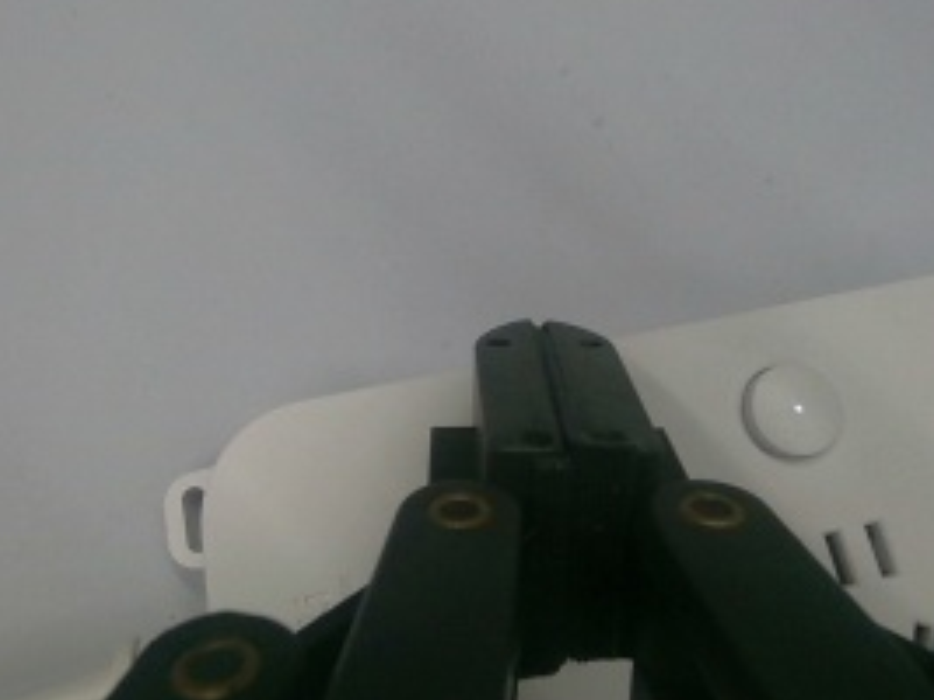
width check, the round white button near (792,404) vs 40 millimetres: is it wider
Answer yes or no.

No.

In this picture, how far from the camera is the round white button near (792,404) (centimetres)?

It's 11.4 centimetres away.

